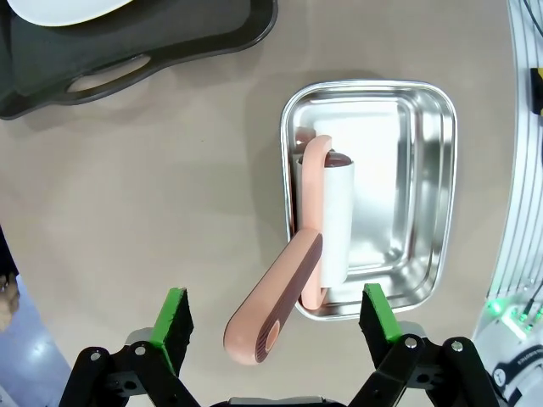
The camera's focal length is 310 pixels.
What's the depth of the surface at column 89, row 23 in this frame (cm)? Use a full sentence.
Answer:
The range from the camera to the surface at column 89, row 23 is 20.5 cm.
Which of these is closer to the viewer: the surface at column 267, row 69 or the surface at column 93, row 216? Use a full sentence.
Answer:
Of the surface at column 93, row 216 and the surface at column 267, row 69, the one nearer the lens is the surface at column 267, row 69.
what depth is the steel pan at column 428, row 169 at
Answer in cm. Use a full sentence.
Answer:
The steel pan at column 428, row 169 lies at roughly 22.9 cm from the camera.
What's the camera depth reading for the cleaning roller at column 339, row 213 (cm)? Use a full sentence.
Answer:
The cleaning roller at column 339, row 213 sits 21.9 cm from the camera.
